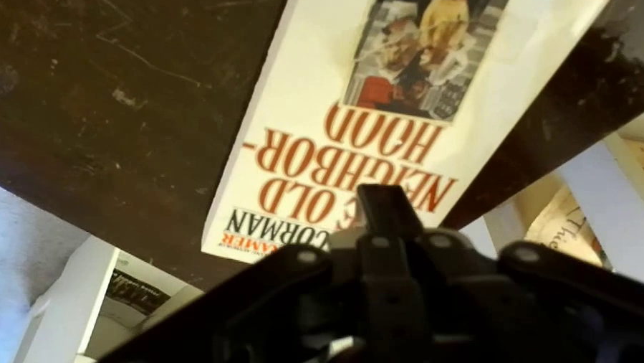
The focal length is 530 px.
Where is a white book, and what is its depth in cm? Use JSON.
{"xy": [433, 24], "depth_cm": 19.4}
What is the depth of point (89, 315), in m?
1.113
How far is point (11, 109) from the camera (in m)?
0.237
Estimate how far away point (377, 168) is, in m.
0.238
